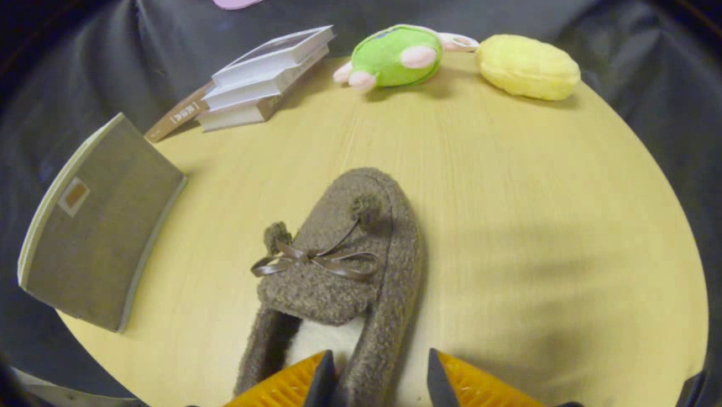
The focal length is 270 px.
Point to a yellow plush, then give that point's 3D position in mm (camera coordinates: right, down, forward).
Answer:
(528, 66), at (216, -231, 283)

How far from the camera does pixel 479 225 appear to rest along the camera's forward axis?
0.747 ft

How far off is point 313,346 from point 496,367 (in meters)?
0.137

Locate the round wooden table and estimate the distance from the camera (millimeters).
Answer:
(556, 232), 205 millimeters

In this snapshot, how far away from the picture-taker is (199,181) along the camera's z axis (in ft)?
1.225

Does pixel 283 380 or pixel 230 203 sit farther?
pixel 230 203

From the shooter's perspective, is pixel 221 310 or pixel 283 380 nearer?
pixel 283 380

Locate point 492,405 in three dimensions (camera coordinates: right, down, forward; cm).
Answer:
(4.9, 8.6, 6.8)

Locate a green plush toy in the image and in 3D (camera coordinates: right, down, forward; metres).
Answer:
(396,57), at (0.041, -0.232, 0.326)

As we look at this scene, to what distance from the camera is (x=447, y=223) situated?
236mm

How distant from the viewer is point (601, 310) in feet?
0.483

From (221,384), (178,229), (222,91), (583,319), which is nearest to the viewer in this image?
(583,319)

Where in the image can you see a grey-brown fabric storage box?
(98, 224)

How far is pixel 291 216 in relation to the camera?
0.279 m

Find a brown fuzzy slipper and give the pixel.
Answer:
[337, 266]

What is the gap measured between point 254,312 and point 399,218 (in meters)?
0.157

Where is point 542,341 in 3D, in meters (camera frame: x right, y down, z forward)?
(0.136, 0.113, 0.148)

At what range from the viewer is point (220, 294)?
235 millimetres

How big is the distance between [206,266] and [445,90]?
1.382 ft

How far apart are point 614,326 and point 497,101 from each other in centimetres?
35.8

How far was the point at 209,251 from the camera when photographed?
10.83 inches

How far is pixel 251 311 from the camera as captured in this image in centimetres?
21.6
